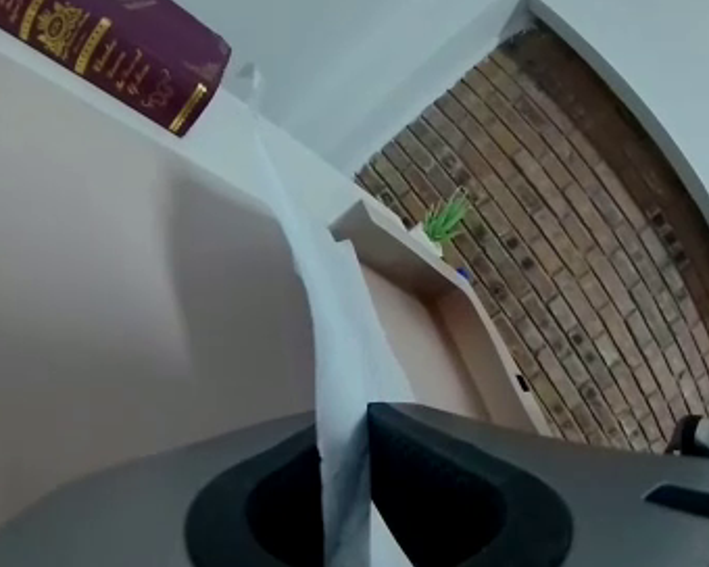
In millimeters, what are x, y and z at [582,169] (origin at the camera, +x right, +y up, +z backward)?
(652, 312, -741)

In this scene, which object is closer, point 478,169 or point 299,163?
point 299,163

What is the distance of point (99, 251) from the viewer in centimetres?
11.6

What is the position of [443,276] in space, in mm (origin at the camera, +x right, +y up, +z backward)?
(94, 7, -328)

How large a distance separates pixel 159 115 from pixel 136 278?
0.419 feet

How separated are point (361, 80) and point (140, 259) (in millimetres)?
810

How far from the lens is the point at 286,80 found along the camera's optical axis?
0.651m

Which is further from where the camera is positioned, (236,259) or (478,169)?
(478,169)

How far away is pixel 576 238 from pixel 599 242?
70mm

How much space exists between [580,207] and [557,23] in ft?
1.712

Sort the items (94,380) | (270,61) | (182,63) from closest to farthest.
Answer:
(94,380)
(182,63)
(270,61)

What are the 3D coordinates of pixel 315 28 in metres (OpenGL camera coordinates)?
(-0.087, 0.556, -0.557)

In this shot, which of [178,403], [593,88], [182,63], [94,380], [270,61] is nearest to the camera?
[94,380]

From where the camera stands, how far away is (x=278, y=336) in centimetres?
17.3

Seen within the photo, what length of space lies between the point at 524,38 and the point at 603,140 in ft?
1.284

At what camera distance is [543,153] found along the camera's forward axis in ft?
2.547

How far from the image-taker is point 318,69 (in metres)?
0.674

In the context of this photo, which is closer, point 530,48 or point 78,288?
point 78,288

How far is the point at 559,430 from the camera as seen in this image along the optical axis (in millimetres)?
893

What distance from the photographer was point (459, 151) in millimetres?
869

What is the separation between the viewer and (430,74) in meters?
0.746

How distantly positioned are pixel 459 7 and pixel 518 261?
0.726 metres

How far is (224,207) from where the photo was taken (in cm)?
19.9
